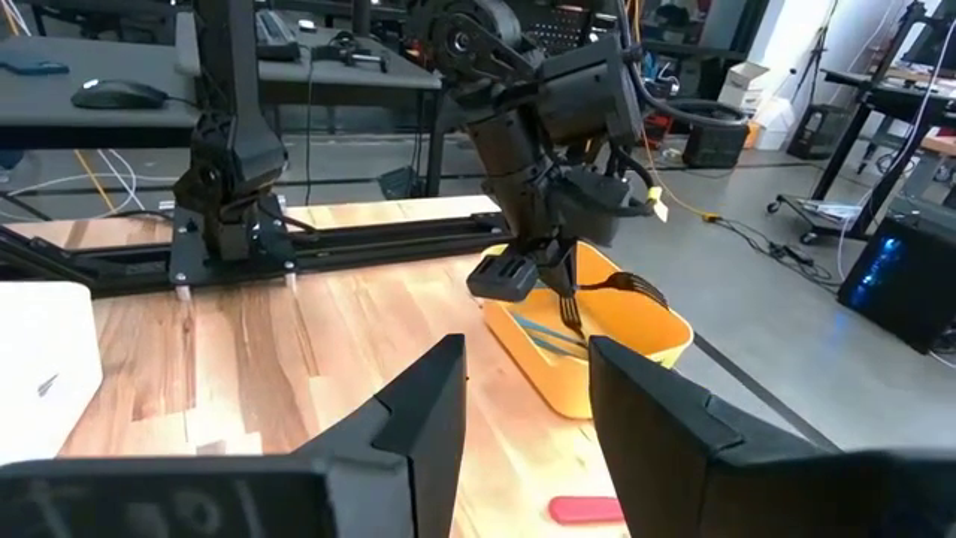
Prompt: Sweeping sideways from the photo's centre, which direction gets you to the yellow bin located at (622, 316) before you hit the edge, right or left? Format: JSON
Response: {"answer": "right"}

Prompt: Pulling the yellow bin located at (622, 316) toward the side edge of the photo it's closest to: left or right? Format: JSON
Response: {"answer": "right"}

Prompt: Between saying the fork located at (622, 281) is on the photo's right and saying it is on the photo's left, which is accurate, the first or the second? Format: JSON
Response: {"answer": "the first"}

